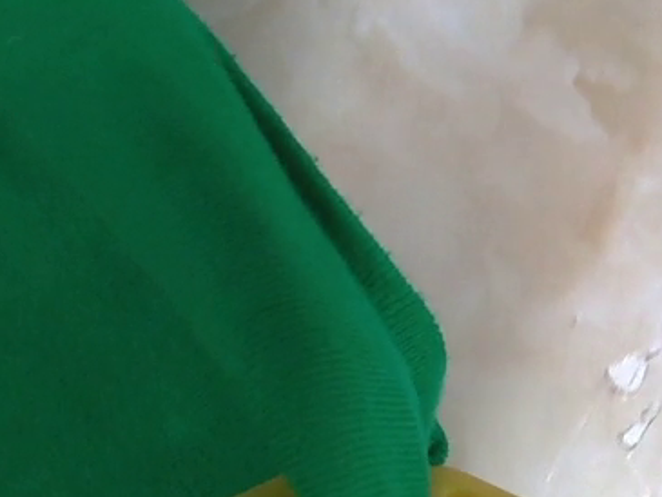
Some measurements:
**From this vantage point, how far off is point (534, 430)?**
Close to 13.6cm.

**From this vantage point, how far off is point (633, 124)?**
Close to 14.2cm.

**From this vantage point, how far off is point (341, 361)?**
Close to 7.4cm.

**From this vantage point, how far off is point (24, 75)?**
Close to 14.9cm.

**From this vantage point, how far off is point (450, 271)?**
Close to 14.3cm.

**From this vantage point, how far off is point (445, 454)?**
Close to 13.2cm.

